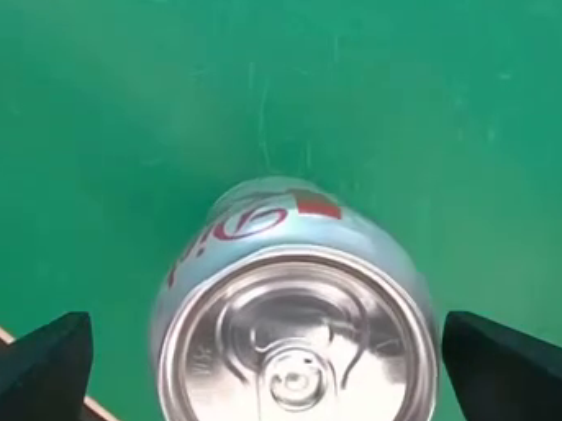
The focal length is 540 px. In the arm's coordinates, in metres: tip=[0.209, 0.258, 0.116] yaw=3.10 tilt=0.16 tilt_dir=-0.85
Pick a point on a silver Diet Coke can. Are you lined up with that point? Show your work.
Silver Diet Coke can: pixel (295, 372)
Where the gripper would land: (282, 342)
Gap right in the picture: about 0.003 m
Gap up in the picture: about -0.006 m
Picture right, in the arm's axes = (cos(yaw), sin(yaw)) = (cos(3.10), sin(3.10)) = (-0.999, 0.042)
Picture up, in the arm's axes = (-sin(yaw), cos(yaw)) = (-0.042, -0.999)
Move = gap right * picture right + gap up * picture up = 0.003 * (-0.999, 0.042) + (-0.006) * (-0.042, -0.999) = (-0.003, 0.006) m
Target = tip + move = (0.209, 0.258) + (-0.003, 0.006) = (0.206, 0.264) m
Length of the move = sqrt((-0.003)^2 + 0.006^2) = 0.007 m
Lined up (within 0.02 m)? 0.007 < 0.02, so yes
